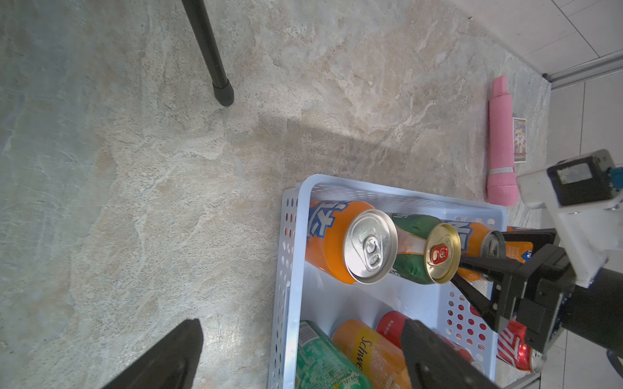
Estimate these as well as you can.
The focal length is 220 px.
To line up with the red can at (516, 353), the gripper must shift right.
For the arm to point straight at the red can at (516, 353), its up/down shift in the gripper's own frame is 0.232m down.
The lateral correction needed for the orange can at (351, 249) is to the right.
The forward distance from the fingertips along the tool axis to the bright green can at (429, 241) is 0.097m.
